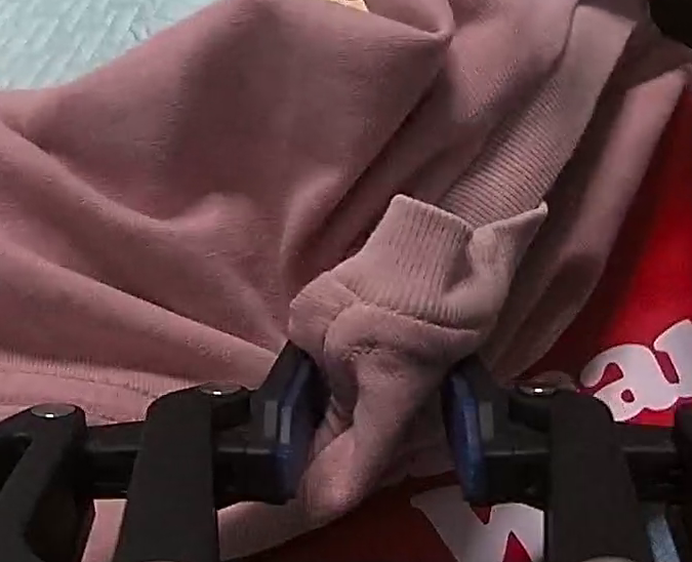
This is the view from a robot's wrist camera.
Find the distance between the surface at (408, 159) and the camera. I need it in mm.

153 millimeters

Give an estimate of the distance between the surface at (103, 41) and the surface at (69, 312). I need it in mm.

261 millimeters

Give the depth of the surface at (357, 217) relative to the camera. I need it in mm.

155 millimeters

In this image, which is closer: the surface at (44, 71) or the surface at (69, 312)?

the surface at (69, 312)

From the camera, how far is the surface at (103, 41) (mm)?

367 millimeters

